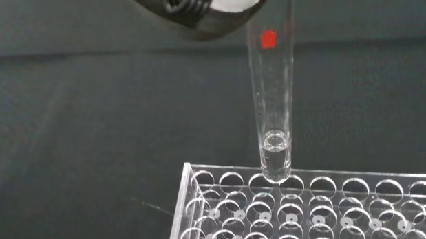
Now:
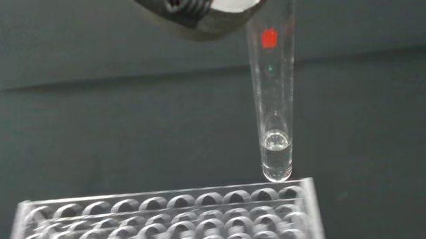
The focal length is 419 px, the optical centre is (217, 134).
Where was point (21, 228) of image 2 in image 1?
[186, 190]
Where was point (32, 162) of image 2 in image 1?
[186, 125]
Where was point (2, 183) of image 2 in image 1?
[157, 142]
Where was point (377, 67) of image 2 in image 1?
out of view
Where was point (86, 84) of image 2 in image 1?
[239, 50]
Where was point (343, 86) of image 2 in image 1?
out of view
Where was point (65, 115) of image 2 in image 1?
[217, 80]
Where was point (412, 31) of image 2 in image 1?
out of view
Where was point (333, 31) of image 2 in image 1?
out of view
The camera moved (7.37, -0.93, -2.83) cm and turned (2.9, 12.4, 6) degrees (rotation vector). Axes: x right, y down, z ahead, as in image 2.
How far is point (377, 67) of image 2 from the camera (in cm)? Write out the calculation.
Match in image 1: out of view, so can't triangulate
Depth by eye ≈ 54.5 cm
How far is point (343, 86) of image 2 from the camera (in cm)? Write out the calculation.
Match in image 1: out of view, so can't triangulate
Depth by eye ≈ 52.8 cm
